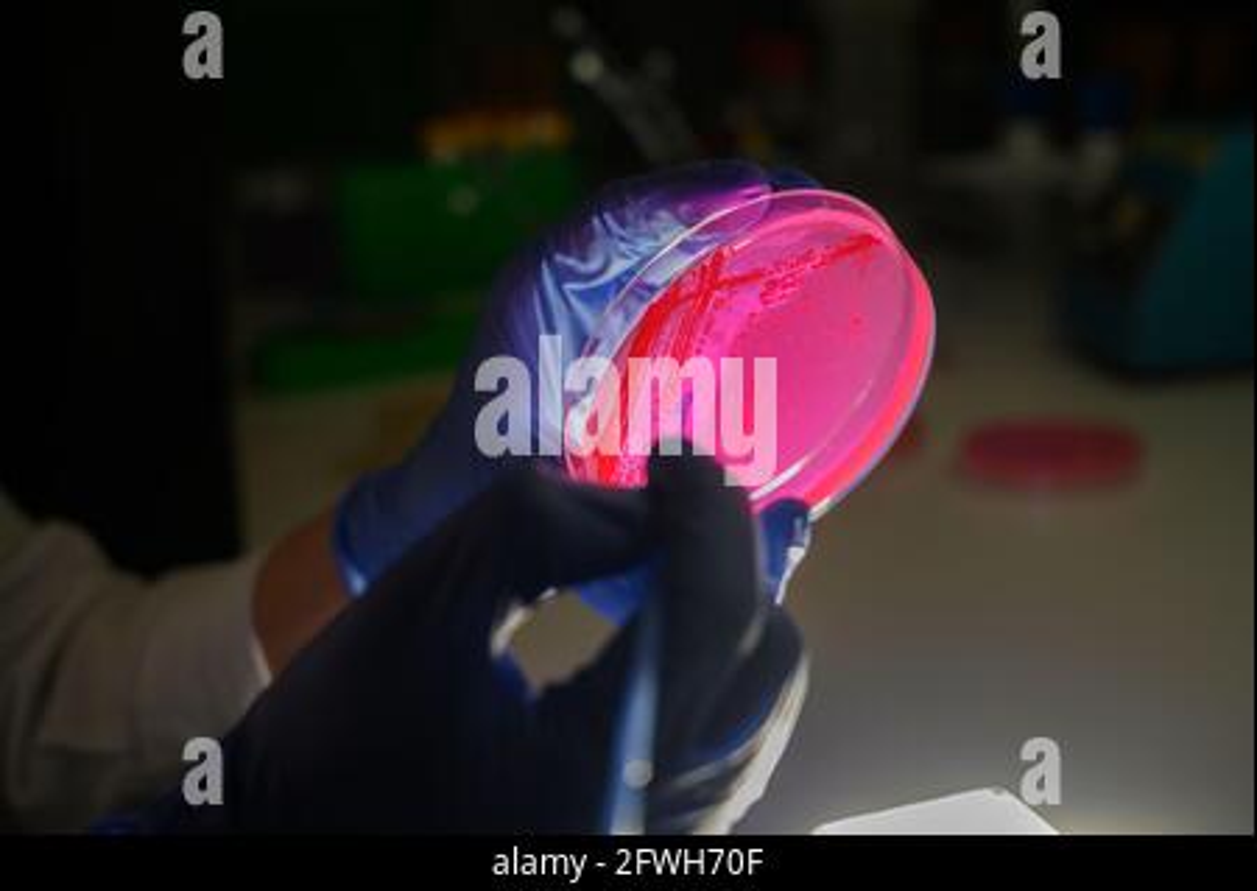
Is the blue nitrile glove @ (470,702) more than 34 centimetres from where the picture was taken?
Yes
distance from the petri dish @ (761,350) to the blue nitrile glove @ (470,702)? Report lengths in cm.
About 13 centimetres
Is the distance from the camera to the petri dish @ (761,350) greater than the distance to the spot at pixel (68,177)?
No
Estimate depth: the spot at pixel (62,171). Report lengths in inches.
About 30 inches
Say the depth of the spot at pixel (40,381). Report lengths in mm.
About 779 millimetres
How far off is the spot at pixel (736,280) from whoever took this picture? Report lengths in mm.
About 511 millimetres
